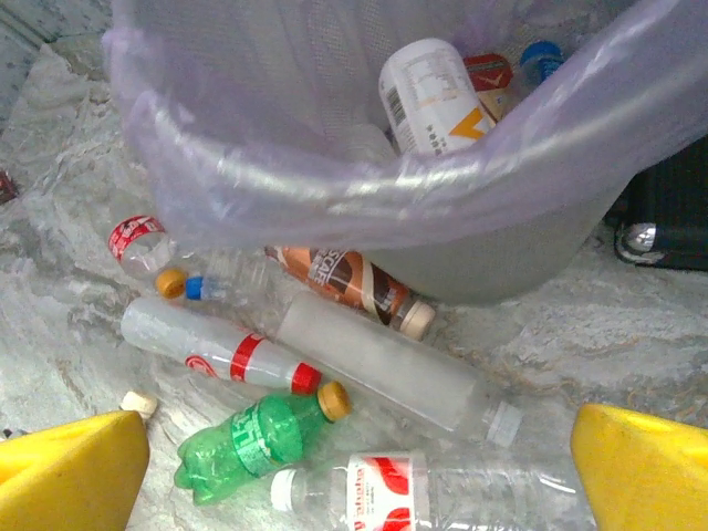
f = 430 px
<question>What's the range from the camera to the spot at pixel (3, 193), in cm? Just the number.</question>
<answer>64.6</answer>
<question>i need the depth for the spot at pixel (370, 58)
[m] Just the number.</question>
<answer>0.329</answer>
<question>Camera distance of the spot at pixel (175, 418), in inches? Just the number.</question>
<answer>17.6</answer>
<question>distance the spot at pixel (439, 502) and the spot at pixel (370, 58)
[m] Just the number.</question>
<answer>0.354</answer>
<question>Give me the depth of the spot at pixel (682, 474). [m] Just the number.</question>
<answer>0.064</answer>
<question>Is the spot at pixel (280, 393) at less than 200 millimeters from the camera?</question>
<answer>Nope.</answer>
